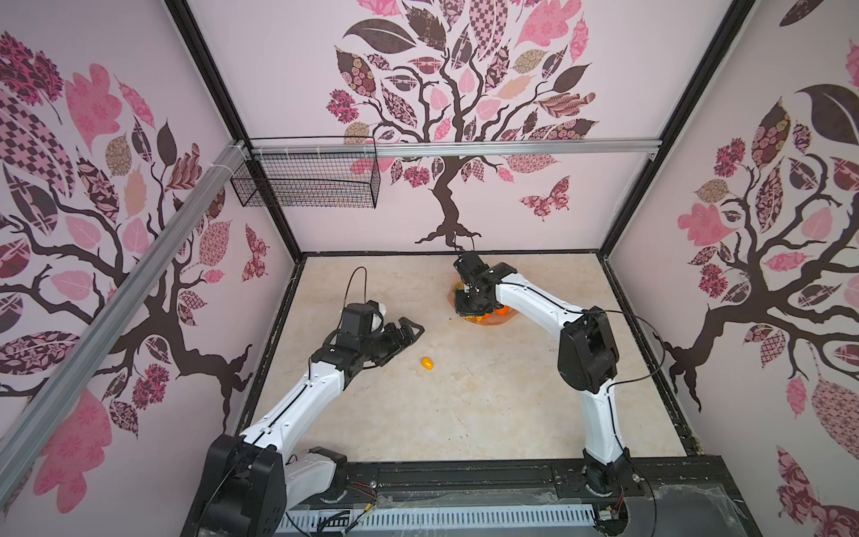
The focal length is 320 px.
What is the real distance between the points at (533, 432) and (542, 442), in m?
0.030
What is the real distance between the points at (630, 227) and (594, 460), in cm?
82.4
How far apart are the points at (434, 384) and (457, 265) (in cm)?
35.3
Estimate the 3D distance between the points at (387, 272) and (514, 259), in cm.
47.4
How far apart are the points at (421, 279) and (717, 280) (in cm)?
82.6
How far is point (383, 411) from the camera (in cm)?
87.4
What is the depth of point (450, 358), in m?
0.966
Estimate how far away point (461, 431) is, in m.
0.837
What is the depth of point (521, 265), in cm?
118.6
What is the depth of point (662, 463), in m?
0.792
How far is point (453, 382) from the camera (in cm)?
91.7
